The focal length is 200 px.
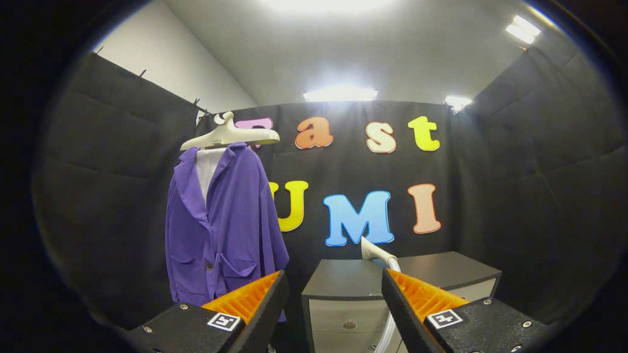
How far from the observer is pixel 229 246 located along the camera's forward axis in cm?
45.0

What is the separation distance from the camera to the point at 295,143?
1175 mm

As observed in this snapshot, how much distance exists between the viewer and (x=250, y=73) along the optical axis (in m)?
2.678

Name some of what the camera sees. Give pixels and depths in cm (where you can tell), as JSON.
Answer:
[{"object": "purple jacket", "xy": [223, 228], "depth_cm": 45.3}, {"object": "low cabinet", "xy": [358, 311], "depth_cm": 35.8}, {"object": "hanger", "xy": [229, 135]}]

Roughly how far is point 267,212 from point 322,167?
64.4 centimetres

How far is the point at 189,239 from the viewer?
1.554ft

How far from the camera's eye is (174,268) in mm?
453

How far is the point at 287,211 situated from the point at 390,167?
613 millimetres

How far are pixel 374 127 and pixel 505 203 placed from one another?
860 millimetres

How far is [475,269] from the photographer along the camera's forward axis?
0.364m

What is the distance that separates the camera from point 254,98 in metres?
3.432

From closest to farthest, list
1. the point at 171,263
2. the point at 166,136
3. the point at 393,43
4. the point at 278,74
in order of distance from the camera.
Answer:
1. the point at 171,263
2. the point at 166,136
3. the point at 393,43
4. the point at 278,74

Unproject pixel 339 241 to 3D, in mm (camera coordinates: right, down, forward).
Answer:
(122, 377, 959)

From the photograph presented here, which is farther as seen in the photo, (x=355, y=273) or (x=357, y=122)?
(x=357, y=122)

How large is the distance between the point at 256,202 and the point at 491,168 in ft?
3.100

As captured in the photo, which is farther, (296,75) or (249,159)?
(296,75)

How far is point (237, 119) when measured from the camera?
123.7 cm

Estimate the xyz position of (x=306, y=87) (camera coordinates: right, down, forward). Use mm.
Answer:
(-167, -1714, 3094)
